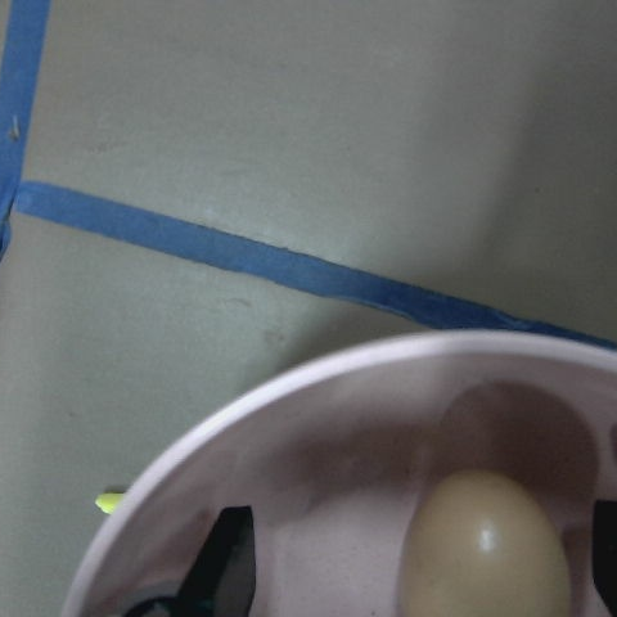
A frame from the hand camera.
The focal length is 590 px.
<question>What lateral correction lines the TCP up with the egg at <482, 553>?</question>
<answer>Right 14 mm.</answer>
